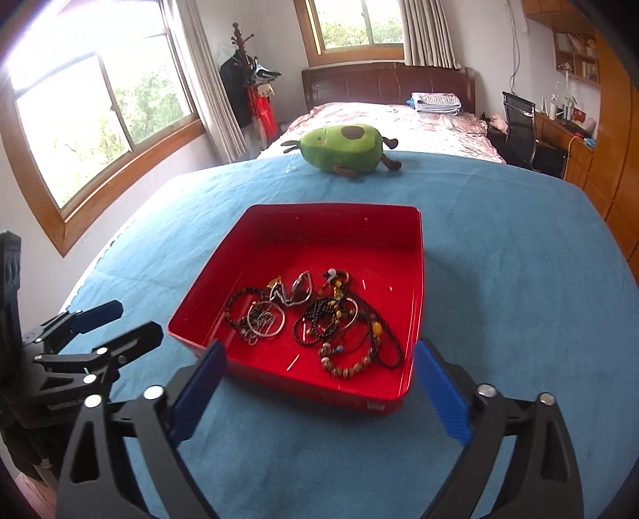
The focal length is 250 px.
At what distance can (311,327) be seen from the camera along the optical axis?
272 mm

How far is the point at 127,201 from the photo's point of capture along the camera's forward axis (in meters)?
1.160

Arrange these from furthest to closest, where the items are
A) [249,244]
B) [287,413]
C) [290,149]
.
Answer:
[290,149], [249,244], [287,413]

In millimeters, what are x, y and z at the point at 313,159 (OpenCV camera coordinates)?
(-12, -249, 499)

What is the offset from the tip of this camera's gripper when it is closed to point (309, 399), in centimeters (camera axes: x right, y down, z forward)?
(-1.0, 9.1, 9.3)

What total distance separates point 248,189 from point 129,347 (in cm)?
51.1

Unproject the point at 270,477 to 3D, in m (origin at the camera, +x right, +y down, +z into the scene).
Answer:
(-0.047, 0.198, 0.171)

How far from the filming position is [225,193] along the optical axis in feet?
1.886

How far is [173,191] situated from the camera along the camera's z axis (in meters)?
0.716

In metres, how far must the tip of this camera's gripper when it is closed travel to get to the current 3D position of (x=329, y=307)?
0.147

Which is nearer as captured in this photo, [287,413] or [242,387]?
[287,413]

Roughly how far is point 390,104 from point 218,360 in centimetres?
264.0

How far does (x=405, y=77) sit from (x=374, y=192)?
2343 millimetres

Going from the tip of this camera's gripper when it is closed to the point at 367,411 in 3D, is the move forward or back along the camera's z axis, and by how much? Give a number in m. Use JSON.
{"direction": "forward", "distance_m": 0.068}

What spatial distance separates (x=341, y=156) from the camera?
464 mm

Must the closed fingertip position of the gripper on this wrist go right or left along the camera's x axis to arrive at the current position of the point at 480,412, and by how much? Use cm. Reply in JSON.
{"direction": "right", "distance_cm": 5.2}

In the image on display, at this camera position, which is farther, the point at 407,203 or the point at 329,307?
the point at 407,203

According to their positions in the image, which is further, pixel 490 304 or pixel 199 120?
pixel 199 120

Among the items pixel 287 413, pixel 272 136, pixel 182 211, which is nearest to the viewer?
pixel 287 413

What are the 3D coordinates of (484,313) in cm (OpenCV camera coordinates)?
(19.6, 4.8, 24.0)

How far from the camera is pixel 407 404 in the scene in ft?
0.656

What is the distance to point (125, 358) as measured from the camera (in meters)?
0.103

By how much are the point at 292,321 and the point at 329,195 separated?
0.273 metres

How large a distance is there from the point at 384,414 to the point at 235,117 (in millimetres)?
2367

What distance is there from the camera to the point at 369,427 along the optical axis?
193mm

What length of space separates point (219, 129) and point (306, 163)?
157.1 centimetres

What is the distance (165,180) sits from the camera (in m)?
1.413
